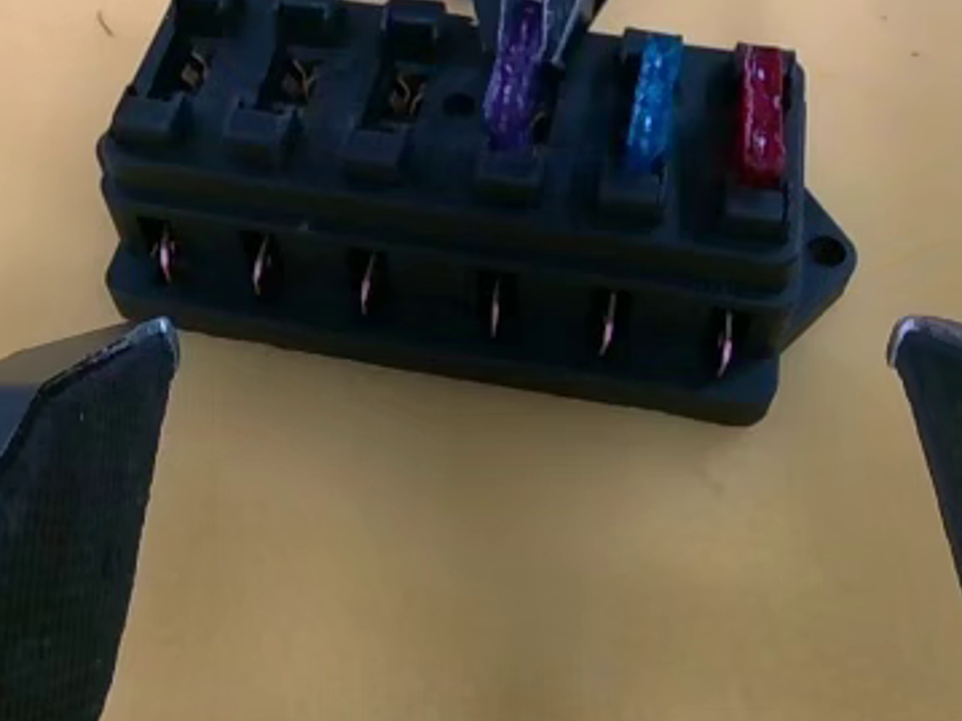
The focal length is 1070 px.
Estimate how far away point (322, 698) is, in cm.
12.4
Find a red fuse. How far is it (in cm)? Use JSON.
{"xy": [762, 127], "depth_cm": 12.7}
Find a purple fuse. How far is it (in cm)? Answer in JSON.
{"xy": [510, 97], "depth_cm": 13.0}
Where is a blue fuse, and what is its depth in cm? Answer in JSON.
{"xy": [660, 60], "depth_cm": 13.1}
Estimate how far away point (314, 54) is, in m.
0.146
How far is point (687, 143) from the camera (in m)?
0.134
